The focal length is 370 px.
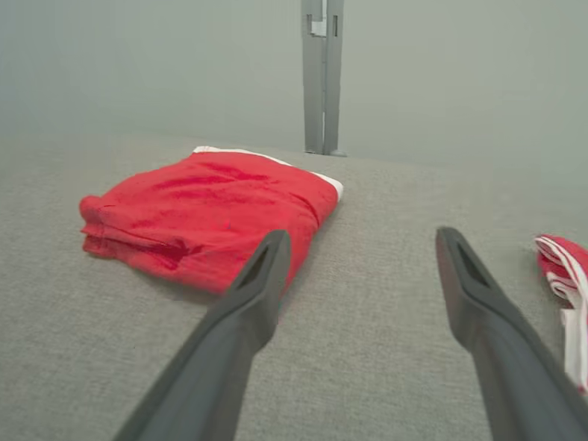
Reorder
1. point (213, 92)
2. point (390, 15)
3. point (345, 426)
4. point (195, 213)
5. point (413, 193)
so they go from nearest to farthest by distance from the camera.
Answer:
1. point (345, 426)
2. point (195, 213)
3. point (413, 193)
4. point (390, 15)
5. point (213, 92)

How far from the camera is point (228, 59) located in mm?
744

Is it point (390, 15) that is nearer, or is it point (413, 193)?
point (413, 193)

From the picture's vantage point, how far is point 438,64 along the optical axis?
2.057 feet

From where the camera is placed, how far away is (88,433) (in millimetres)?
201

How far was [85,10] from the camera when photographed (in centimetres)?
78.6

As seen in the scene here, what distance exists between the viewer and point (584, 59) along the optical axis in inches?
21.28

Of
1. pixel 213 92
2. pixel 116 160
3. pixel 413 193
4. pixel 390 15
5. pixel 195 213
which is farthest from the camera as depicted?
pixel 213 92

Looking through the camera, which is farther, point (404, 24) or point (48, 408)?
point (404, 24)

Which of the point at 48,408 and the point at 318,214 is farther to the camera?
the point at 318,214

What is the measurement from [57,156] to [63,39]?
52.0 centimetres

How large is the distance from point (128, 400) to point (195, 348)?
169mm

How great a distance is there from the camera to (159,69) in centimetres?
80.6

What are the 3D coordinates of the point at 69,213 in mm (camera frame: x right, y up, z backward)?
(-201, 6, -362)

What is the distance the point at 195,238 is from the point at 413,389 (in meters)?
0.162

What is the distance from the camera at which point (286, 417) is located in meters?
0.196

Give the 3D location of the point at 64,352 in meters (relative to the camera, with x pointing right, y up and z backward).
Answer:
(-0.135, -0.078, -0.239)

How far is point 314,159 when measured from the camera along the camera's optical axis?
18.45 inches

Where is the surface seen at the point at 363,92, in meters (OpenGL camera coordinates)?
(0.136, 0.250, -0.702)

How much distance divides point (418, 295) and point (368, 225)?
0.088m

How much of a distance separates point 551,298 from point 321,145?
601 millimetres

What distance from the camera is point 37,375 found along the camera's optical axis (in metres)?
0.229

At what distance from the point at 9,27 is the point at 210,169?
0.879 metres
